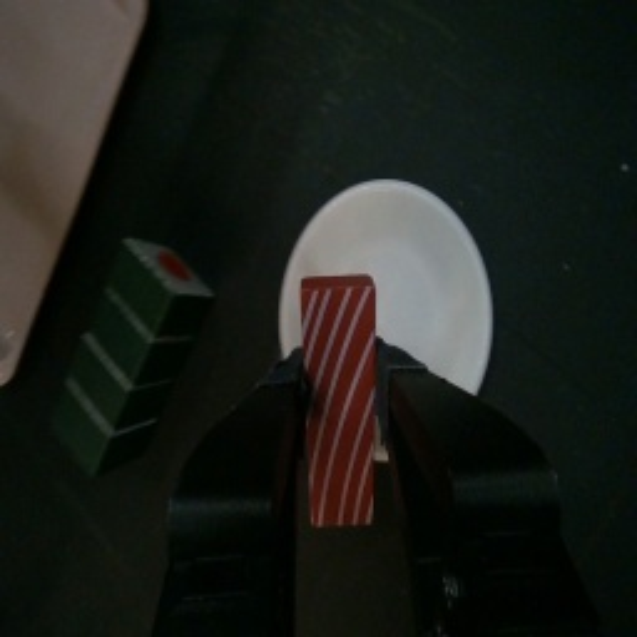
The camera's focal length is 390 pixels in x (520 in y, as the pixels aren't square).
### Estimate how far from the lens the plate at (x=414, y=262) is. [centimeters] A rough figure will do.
19cm

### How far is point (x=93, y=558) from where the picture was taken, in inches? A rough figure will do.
10in

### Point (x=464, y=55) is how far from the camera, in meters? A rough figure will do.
0.19m

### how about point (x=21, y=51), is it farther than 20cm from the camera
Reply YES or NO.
YES

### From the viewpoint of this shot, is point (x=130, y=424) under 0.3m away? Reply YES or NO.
YES

